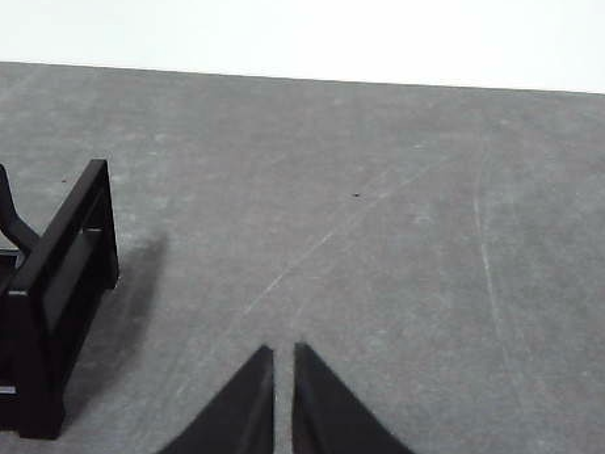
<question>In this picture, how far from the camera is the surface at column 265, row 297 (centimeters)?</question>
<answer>34.7 centimeters from the camera.</answer>
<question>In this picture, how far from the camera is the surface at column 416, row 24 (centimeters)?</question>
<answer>68.6 centimeters from the camera.</answer>
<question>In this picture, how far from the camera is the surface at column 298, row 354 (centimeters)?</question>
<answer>11.4 centimeters from the camera.</answer>
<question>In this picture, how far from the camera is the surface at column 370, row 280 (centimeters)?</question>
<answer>37.1 centimeters from the camera.</answer>
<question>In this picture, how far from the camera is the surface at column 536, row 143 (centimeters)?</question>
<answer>58.7 centimeters from the camera.</answer>
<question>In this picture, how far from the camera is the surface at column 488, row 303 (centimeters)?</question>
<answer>35.9 centimeters from the camera.</answer>
